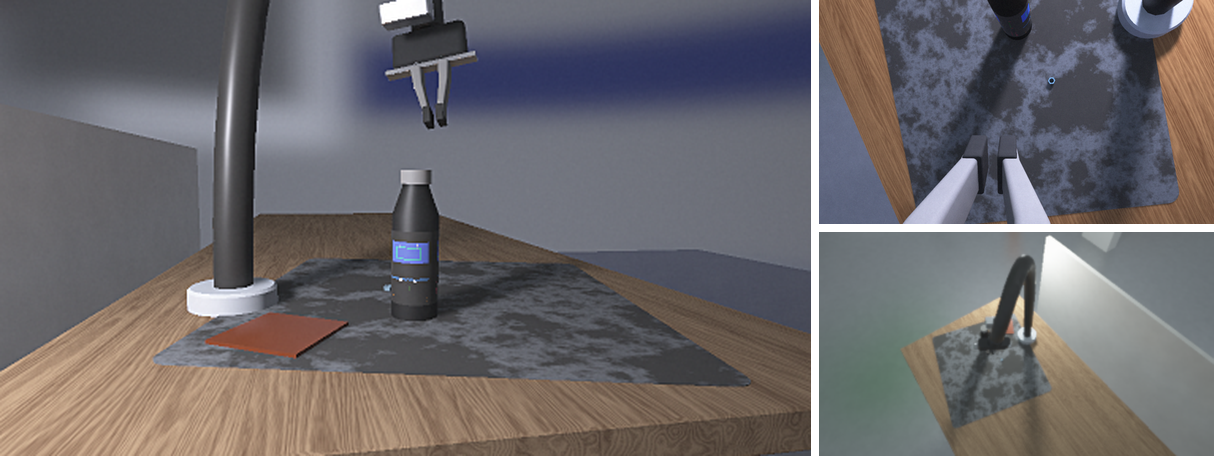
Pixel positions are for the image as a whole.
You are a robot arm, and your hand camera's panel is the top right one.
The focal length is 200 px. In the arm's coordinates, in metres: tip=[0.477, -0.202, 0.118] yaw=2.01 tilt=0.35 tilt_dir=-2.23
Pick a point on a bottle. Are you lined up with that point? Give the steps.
Bottle: at (1013, 17)
Where the gripper would land: (1025, 121)
Offset right in the picture ≈ -0.009 m
Offset up in the picture ≈ 0.130 m
Picture right, in the arm's axes = (cos(yaw), sin(yaw)) = (cos(2.01), sin(2.01)) = (-0.425, 0.905)
Picture up, in the arm's axes = (-sin(yaw), cos(yaw)) = (-0.905, -0.425)
Move = offset right · picture right + offset up · picture up = -0.009 · (-0.425, 0.905) + 0.130 · (-0.905, -0.425) = (-0.114, -0.063) m
Goal = tip + move = (0.477, -0.202) + (-0.114, -0.063) = (0.363, -0.265) m
Distance to move = √((-0.114)² + (-0.063)²) = 0.130 m
Lined up (within 0.02 m)? 0.130 ≥ 0.02, so no
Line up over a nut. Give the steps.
Nut: at (1049, 78)
Where the gripper would land: (1025, 121)
Offset right in the picture ≈ 0.037 m
Offset up in the picture ≈ 0.068 m
Picture right, in the arm's axes = (cos(yaw), sin(yaw)) = (cos(2.01), sin(2.01)) = (-0.425, 0.905)
Picture up, in the arm's axes = (-sin(yaw), cos(yaw)) = (-0.905, -0.425)
Move = offset right · picture right + offset up · picture up = 0.037 · (-0.425, 0.905) + 0.068 · (-0.905, -0.425) = (-0.077, 0.005) m
Goal = tip + move = (0.477, -0.202) + (-0.077, 0.005) = (0.400, -0.197) m
Distance to move = √((-0.077)² + 0.005²) = 0.077 m
Already lined up (within 0.02 m)? 0.077 ≥ 0.02, so no
